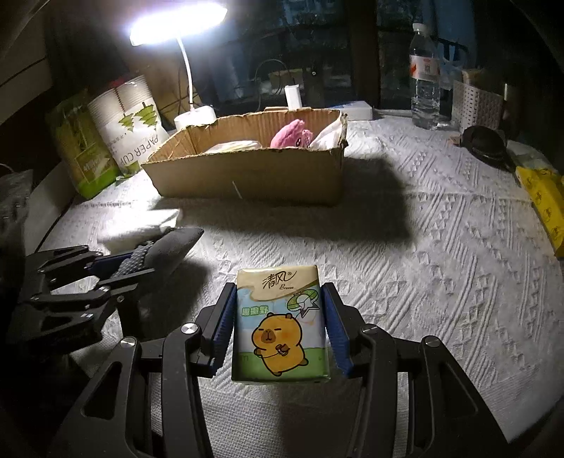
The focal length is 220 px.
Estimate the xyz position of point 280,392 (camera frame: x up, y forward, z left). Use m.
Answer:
(-0.104, 0.111, -0.001)

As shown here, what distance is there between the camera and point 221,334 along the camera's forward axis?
0.08 meters

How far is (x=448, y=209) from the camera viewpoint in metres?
0.18

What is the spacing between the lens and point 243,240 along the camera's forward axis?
0.686 feet

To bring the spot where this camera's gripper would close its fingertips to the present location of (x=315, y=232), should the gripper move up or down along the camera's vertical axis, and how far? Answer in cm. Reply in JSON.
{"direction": "up", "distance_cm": 3.5}

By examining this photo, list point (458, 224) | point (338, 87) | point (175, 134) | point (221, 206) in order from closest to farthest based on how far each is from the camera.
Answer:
point (458, 224) → point (221, 206) → point (175, 134) → point (338, 87)

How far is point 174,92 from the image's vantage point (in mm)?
450

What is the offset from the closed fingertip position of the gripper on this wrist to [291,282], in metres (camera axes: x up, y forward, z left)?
(0.009, -0.017, -0.005)

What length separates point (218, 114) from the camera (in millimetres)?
523

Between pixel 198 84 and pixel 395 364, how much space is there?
642 mm

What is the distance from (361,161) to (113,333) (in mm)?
361

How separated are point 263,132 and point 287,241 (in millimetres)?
190

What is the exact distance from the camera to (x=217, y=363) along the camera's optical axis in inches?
2.79

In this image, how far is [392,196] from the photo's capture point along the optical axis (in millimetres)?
213

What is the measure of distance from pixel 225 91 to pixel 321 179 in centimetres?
47.0

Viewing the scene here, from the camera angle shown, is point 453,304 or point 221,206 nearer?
point 453,304

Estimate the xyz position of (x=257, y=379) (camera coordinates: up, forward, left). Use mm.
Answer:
(-68, 82, 10)

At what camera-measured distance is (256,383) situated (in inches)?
3.30

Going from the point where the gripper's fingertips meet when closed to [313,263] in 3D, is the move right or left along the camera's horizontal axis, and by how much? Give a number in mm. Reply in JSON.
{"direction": "right", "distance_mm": 28}

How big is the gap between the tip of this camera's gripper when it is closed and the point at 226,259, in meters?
0.08

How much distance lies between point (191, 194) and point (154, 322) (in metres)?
0.17

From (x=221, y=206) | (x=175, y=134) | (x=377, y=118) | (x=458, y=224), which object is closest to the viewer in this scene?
(x=458, y=224)

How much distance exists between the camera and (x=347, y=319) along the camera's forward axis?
85mm

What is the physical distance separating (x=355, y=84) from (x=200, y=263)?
1.781 feet

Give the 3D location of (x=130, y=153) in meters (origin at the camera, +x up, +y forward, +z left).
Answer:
(0.167, 0.373, 0.325)

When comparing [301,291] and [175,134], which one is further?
[175,134]

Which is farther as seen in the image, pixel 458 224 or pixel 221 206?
pixel 221 206
